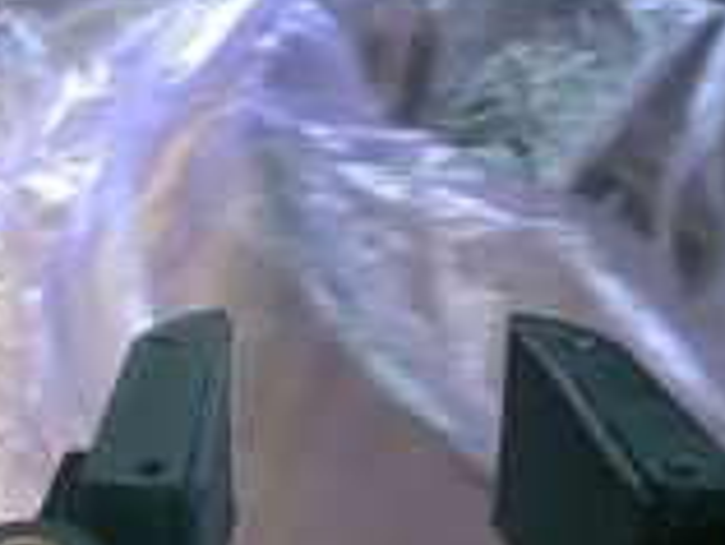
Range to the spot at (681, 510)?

~0.073 metres

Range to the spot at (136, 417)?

~0.080 metres

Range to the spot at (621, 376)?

~0.089 metres

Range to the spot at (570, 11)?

~0.256 metres

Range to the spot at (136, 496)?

~0.072 metres

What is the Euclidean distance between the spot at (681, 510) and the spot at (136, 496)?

~0.039 metres

